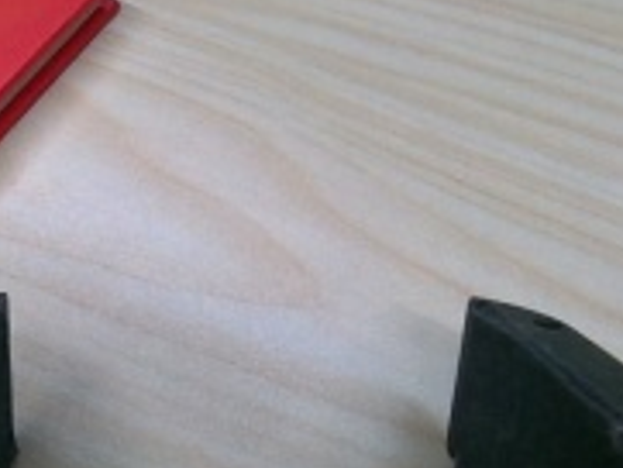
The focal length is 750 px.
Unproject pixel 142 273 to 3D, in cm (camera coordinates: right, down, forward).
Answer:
(-2.7, 0.6, 11.8)

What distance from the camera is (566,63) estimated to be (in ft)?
0.533

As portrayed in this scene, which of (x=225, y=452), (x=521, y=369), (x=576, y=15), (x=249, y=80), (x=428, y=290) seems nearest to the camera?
(x=521, y=369)

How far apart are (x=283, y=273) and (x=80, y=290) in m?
0.033

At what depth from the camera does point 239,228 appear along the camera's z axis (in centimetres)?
12.7

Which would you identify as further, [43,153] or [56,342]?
[43,153]

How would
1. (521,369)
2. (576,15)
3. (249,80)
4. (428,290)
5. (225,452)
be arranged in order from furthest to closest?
1. (576,15)
2. (249,80)
3. (428,290)
4. (225,452)
5. (521,369)

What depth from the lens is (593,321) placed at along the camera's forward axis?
12.8cm

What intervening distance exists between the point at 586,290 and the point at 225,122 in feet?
0.221

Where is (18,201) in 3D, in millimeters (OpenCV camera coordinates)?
(-50, -6, 123)

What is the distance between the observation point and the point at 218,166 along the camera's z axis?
5.27 inches

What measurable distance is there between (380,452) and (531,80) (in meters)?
0.085

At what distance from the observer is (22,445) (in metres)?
0.099

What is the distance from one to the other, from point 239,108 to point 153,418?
64 millimetres

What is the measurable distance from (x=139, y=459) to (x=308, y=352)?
30 millimetres

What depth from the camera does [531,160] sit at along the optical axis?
0.146m

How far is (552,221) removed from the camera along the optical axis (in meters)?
0.138

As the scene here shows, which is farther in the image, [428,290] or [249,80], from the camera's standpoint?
[249,80]

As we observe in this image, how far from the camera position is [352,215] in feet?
0.434

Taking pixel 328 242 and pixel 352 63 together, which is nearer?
pixel 328 242

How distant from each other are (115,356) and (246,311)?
2.2cm

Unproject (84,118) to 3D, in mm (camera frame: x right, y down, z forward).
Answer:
(-42, -22, 136)

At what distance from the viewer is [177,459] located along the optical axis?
10.2 centimetres
